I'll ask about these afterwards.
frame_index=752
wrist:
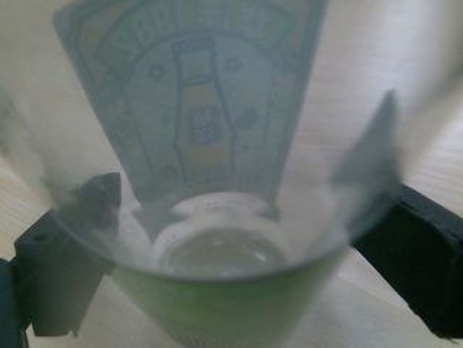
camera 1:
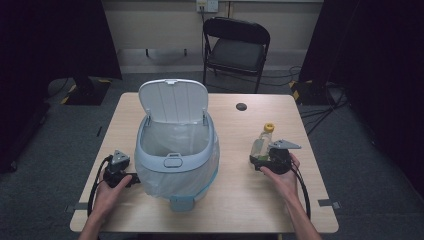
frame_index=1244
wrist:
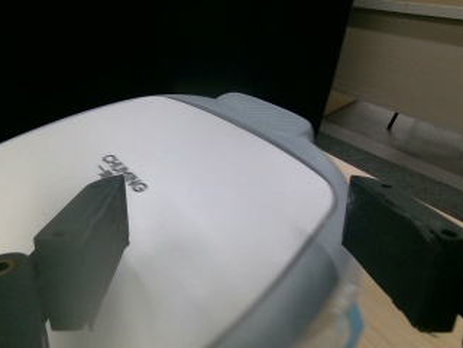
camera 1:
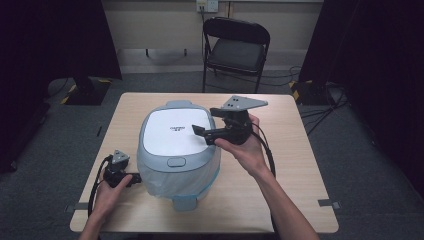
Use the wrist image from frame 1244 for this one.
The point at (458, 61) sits 130.4cm from the camera.
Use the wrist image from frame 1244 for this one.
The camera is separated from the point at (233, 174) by 15.2cm.
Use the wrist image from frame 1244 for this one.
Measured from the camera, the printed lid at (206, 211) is 13.6cm away.
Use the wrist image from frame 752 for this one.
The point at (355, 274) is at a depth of 13.1cm.
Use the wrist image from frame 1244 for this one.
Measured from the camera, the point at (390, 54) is 147.9cm away.
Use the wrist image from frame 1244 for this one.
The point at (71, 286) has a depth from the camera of 6.3cm.
